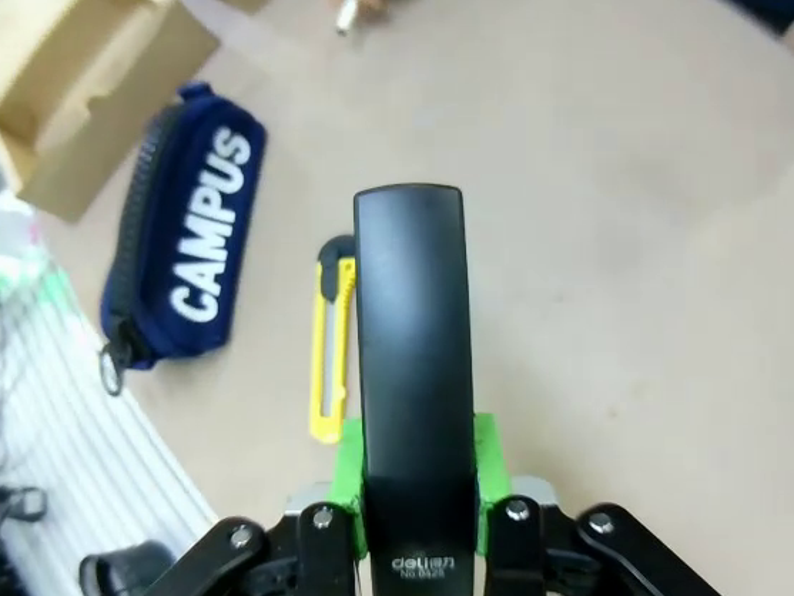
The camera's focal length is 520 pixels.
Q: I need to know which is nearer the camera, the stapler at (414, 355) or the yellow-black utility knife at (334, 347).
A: The stapler.
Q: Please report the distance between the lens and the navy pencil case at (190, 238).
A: Around 36.9 cm.
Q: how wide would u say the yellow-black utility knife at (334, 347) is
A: Around 2.6 cm.
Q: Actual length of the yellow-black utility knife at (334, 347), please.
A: Around 14.6 cm.
